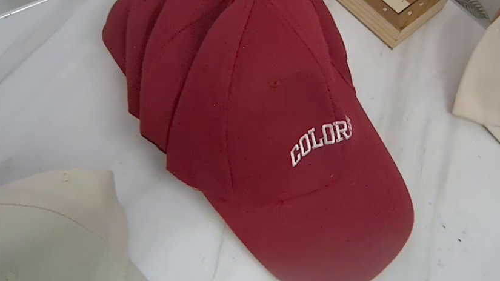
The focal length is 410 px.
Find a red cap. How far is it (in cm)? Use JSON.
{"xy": [276, 145], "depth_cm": 29.9}
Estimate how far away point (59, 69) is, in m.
0.381
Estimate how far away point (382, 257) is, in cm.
33.3
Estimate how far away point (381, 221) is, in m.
0.344
